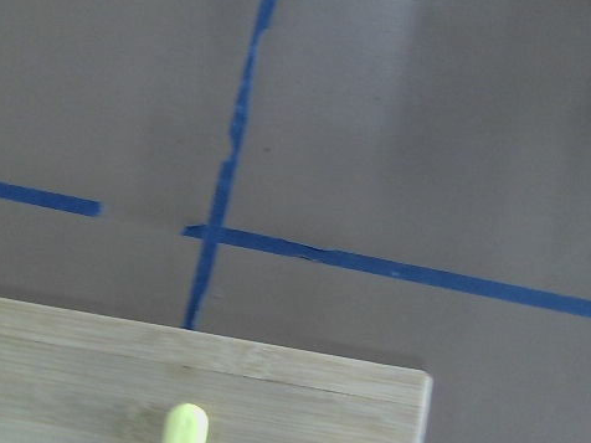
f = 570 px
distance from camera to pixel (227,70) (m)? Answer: It's 0.360 metres away.
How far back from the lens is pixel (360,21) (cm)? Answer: Roughly 36.1 centimetres.
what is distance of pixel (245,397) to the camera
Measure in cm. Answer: It's roughly 32.5 centimetres from the lens.
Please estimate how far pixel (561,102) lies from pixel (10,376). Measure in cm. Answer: Roughly 36.6 centimetres in a straight line.
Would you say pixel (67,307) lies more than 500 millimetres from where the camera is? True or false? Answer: false
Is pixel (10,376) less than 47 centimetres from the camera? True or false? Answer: true
